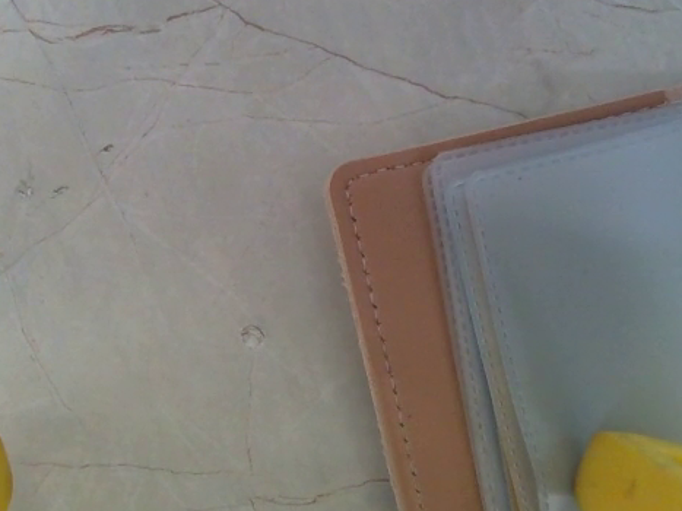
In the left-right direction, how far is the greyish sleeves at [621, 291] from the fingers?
Right by 2.1 in.
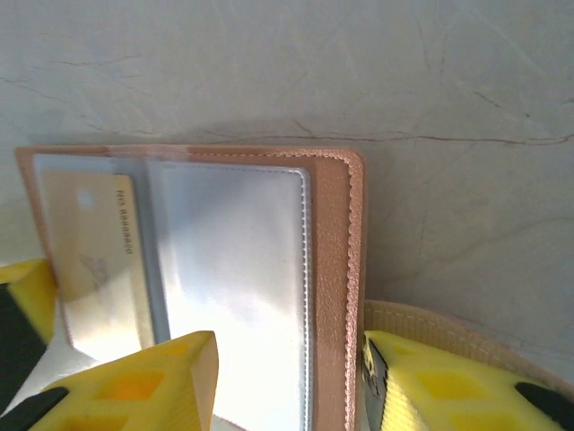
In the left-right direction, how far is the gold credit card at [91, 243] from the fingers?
Left by 3.2 in.
